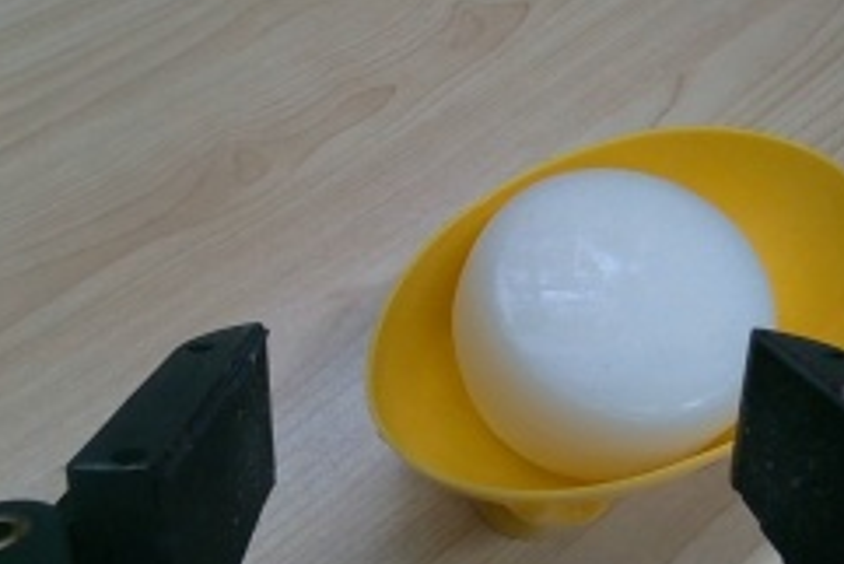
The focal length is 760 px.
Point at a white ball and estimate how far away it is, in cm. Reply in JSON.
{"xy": [614, 292], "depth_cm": 15.0}
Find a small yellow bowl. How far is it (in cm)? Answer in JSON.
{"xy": [793, 201], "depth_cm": 18.5}
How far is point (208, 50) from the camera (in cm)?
26.7
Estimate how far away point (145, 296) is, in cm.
21.9
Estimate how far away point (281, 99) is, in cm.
25.8
